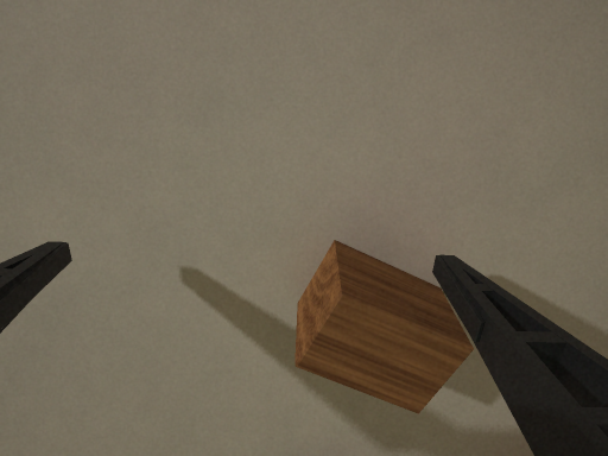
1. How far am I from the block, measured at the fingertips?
~4.2 cm
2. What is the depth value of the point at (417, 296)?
~13.2 cm
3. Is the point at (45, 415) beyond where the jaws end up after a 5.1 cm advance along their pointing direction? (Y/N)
N
